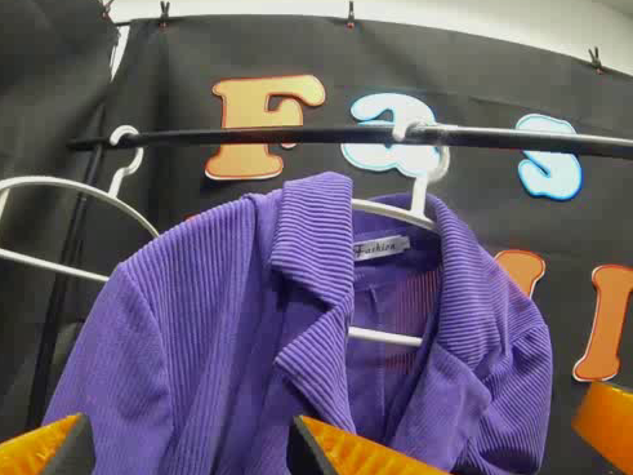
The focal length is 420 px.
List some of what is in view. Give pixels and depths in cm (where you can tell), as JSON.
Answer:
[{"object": "white hanger", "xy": [411, 216]}, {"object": "black rail", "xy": [469, 138], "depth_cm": 30.9}, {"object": "purple corduroy jacket", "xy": [253, 400], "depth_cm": 21.8}]

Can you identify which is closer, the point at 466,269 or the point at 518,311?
the point at 466,269

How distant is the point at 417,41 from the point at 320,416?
3.538 ft

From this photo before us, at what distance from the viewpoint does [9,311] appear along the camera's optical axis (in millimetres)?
649

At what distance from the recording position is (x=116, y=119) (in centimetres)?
93.4

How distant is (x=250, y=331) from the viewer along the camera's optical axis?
0.744ft

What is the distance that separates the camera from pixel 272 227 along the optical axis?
239 mm

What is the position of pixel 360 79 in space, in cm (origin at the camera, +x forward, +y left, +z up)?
(93.6, -12.6, 42.6)

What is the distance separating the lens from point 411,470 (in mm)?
106

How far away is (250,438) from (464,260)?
19.9 centimetres

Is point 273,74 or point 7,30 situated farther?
point 273,74

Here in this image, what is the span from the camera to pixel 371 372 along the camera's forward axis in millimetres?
299

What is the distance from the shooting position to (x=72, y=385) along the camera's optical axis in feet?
0.596

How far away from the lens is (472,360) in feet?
0.907

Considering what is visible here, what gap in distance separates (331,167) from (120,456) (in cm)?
76.9

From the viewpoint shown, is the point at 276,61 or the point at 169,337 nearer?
the point at 169,337

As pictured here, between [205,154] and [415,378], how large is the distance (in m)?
0.773

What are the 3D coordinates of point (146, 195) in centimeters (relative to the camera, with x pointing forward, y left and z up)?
(89.0, 39.1, 11.1)
